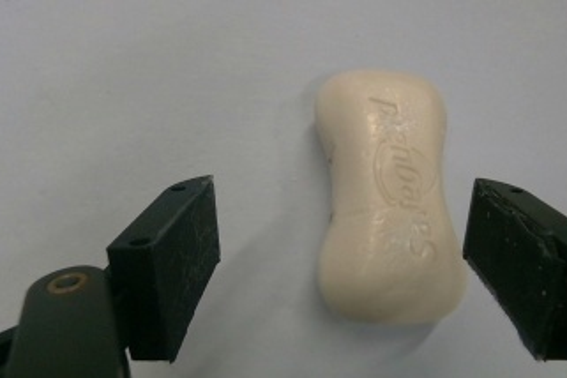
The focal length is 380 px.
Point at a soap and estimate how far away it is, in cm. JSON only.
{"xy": [391, 269], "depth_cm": 11.4}
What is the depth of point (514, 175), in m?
0.169
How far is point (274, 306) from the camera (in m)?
0.136
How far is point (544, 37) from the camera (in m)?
0.196
